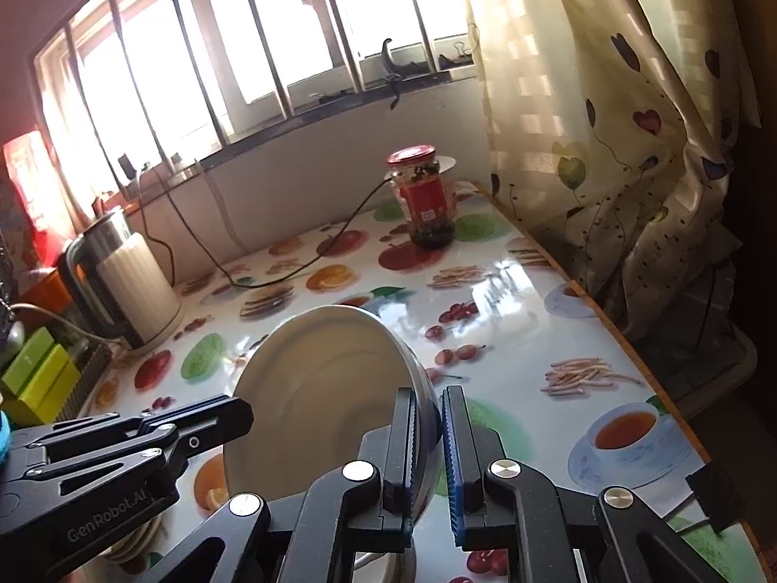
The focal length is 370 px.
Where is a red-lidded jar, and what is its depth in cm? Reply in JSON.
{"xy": [415, 167], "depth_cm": 43.8}
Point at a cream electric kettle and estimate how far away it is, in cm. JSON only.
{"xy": [111, 272], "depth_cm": 41.7}
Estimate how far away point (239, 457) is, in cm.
14.8
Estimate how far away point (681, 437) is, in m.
0.20
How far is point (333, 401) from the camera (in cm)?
16.3
